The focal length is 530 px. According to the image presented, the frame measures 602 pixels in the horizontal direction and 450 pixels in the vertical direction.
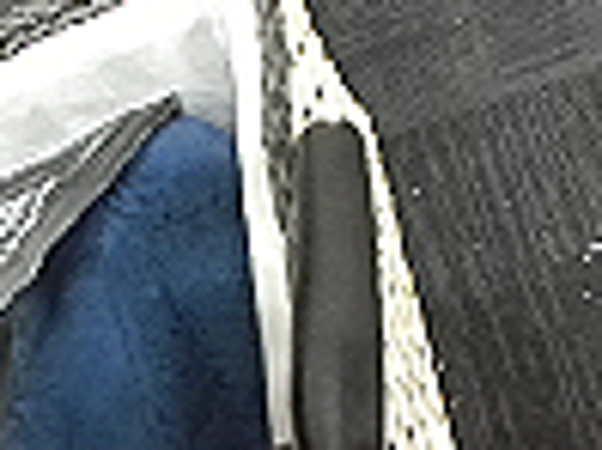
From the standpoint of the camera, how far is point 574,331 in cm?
50.4

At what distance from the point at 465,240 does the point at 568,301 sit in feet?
0.322

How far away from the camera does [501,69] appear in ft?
1.684

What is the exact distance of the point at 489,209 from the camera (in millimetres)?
522

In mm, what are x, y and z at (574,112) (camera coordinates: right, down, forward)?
(234, -98, 496)

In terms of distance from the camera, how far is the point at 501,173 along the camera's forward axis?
0.517m

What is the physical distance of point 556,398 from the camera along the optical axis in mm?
511

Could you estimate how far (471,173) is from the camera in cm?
52.5

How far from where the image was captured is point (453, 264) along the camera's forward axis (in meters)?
0.534

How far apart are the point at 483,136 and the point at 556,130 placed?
0.058 m

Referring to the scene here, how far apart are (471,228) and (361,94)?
17.0cm

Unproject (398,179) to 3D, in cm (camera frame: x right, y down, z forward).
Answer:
(9.4, -4.5, 54.6)

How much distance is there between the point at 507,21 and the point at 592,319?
274 millimetres

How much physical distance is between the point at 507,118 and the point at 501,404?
264mm

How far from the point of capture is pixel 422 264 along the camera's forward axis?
1.775 ft

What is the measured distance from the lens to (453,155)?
530 millimetres

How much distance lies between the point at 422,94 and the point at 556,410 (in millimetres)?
313

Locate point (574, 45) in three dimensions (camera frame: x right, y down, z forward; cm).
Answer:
(23.3, -15.5, 49.4)
